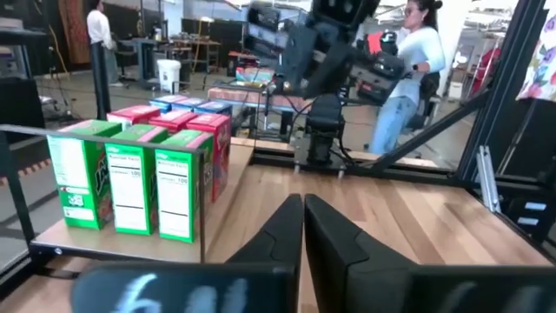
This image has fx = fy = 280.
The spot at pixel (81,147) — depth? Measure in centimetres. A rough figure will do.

30cm

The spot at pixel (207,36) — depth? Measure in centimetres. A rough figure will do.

436cm

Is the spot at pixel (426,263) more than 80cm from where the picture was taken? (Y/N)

N

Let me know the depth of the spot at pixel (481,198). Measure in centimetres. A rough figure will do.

64cm

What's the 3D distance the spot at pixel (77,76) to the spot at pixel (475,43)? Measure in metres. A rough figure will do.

6.14m

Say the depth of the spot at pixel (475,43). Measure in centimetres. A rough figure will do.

370cm

